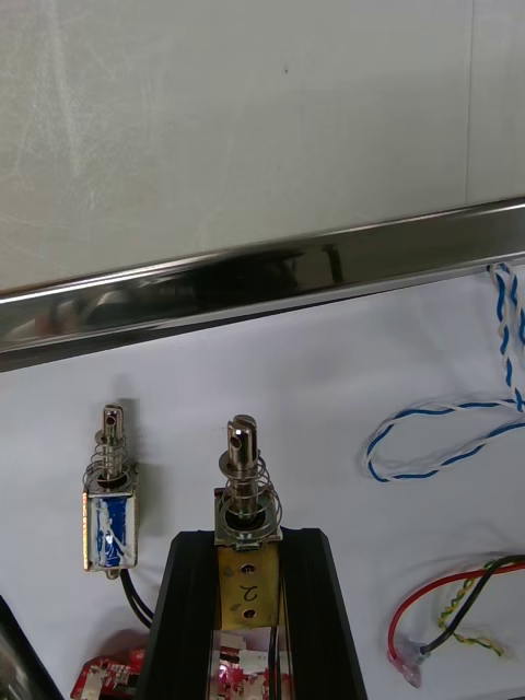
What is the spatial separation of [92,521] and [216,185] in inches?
4.00

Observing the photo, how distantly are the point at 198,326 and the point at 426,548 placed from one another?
12.0 centimetres

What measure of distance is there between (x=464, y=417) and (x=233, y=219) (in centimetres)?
9.7

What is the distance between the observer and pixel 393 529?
0.154 m

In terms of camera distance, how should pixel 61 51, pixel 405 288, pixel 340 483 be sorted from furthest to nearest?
pixel 340 483 > pixel 405 288 > pixel 61 51

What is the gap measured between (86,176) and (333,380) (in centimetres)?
8.8

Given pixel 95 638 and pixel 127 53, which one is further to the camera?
pixel 95 638

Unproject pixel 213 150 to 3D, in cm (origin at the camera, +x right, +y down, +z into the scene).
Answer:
(-1.0, -4.7, 10.7)

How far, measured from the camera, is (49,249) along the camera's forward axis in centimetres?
11.2

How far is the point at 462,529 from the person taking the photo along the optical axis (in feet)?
0.514

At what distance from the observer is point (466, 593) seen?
0.554 feet

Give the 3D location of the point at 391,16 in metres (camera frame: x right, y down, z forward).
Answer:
(0.033, -0.076, 0.100)

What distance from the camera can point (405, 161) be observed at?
0.366ft

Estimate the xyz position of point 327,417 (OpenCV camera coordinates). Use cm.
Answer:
(2.4, 2.4, 13.5)

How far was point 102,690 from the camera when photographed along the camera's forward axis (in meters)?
0.151

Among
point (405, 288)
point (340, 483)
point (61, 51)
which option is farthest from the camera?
point (340, 483)

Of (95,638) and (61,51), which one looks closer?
(61,51)

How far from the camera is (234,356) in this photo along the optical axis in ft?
0.411

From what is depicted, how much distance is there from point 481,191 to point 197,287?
0.084 m

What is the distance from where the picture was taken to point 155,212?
111 millimetres

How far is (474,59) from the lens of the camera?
0.342 feet

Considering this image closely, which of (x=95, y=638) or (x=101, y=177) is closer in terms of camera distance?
(x=101, y=177)

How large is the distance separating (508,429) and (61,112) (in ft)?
0.528
